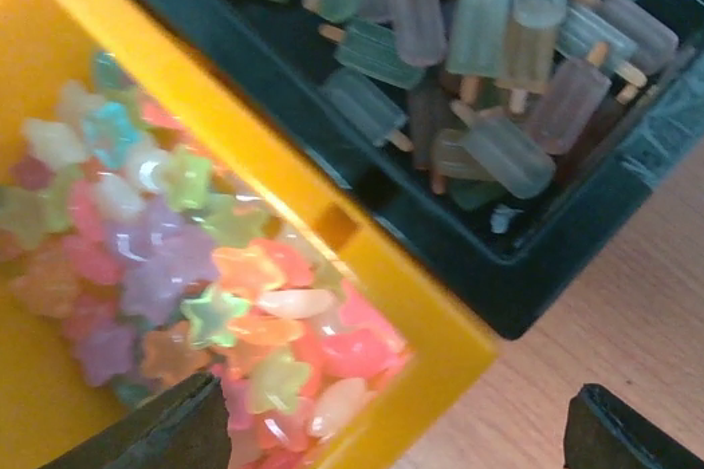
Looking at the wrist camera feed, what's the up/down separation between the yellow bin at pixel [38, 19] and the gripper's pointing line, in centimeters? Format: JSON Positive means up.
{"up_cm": 5.9}
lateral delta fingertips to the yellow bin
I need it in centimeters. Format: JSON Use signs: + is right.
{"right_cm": -10.9}
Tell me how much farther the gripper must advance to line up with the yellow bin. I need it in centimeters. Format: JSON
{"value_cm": 9.3}
